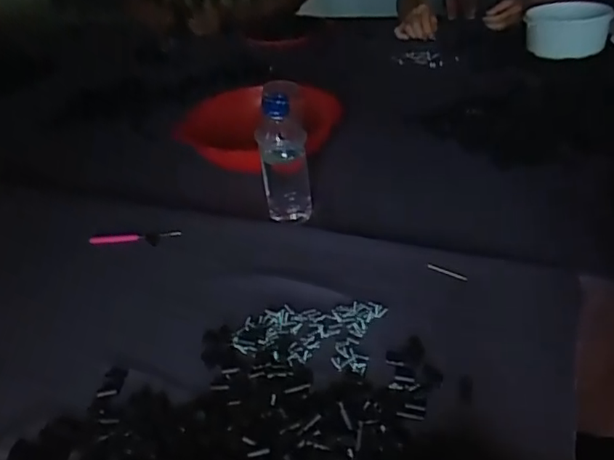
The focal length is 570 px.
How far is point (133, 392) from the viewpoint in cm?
53.0

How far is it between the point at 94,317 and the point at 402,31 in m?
1.003

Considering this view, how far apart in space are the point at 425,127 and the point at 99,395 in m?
0.668

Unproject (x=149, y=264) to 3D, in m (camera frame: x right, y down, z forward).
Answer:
(-0.193, 0.042, 0.697)

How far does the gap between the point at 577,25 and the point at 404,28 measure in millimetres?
359

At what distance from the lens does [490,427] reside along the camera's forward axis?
0.478 m

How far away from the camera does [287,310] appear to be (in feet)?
1.959

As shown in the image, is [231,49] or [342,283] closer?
[342,283]

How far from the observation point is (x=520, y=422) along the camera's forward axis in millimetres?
480

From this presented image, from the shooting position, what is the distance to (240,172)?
0.827m

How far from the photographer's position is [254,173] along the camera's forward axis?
0.820m

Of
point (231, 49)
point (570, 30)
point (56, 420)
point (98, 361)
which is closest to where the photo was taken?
point (56, 420)

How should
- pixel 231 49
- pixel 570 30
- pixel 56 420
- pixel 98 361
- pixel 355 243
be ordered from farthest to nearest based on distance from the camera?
1. pixel 231 49
2. pixel 570 30
3. pixel 355 243
4. pixel 98 361
5. pixel 56 420

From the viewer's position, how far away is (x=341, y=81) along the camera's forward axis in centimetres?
126.5

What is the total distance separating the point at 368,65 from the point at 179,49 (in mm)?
619

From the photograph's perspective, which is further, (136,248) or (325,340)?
(136,248)

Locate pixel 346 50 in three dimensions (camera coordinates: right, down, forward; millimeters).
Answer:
(88, -400, 1273)

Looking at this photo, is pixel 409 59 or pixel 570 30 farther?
pixel 409 59

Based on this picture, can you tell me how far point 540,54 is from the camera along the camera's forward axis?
1.155 m

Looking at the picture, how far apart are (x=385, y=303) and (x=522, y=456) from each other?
0.200 m

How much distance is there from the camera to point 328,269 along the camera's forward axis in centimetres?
63.6

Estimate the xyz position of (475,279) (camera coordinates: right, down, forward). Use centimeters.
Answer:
(18.4, 5.4, 62.4)

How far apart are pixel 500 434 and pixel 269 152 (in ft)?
1.330
